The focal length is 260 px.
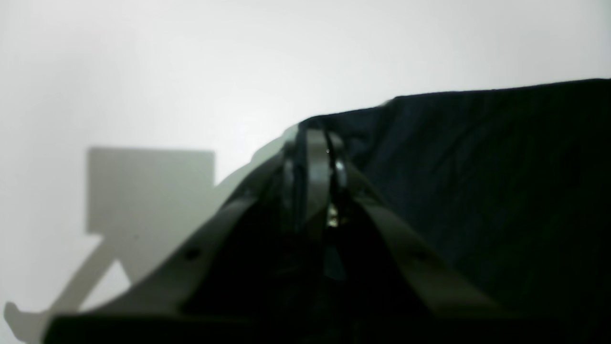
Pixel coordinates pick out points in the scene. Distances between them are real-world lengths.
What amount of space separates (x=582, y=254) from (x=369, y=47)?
203mm

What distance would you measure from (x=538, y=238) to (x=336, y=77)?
0.555ft

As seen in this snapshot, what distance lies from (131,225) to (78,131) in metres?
0.044

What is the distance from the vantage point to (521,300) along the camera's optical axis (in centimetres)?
16.5

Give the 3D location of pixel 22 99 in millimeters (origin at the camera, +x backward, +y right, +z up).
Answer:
(-99, -113, 29)

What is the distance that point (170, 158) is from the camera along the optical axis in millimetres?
116

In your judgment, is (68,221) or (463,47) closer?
(68,221)

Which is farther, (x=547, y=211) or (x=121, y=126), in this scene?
(x=547, y=211)

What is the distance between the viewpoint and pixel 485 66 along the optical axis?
15.5 centimetres

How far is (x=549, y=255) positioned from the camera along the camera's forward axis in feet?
0.559

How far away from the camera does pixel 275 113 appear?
125mm

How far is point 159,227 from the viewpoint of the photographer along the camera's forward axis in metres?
0.117

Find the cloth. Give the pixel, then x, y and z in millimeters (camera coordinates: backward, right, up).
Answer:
(478, 191), at (-157, 102, -10)

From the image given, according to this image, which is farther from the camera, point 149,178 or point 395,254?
point 149,178

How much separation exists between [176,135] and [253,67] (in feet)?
0.153

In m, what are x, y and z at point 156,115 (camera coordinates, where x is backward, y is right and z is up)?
(-0.112, -0.067, 0.026)

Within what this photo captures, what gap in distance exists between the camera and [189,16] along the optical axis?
0.111 metres

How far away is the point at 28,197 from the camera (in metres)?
0.102
